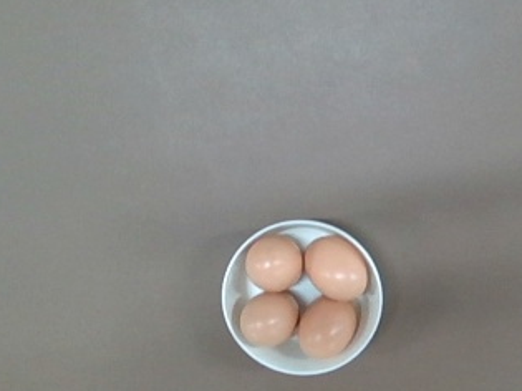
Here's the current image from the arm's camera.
Operator: Which is narrower when measured in real life, the egg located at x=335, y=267 or the white bowl located at x=284, y=358?
A: the white bowl B: the egg
Robot: B
Operator: in the photo, does the egg have to go down or up to get to the white bowl located at x=284, y=358?
A: down B: up
Robot: A
